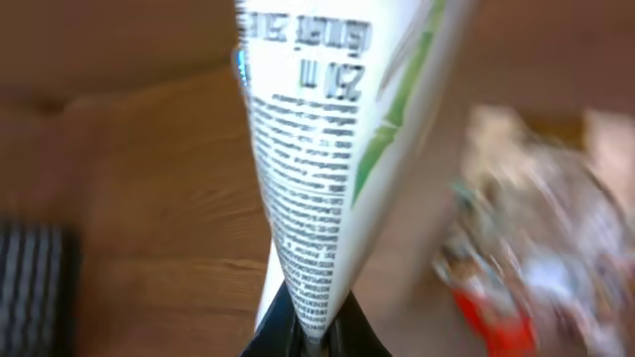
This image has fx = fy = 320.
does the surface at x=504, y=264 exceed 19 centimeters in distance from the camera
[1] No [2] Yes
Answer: [2] Yes
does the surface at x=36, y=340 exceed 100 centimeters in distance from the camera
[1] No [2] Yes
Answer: [1] No
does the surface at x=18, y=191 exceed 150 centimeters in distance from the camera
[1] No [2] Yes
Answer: [1] No
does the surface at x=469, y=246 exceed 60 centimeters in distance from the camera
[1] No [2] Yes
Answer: [1] No
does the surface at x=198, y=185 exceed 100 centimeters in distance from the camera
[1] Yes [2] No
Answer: [2] No
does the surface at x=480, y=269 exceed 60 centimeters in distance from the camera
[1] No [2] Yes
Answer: [1] No
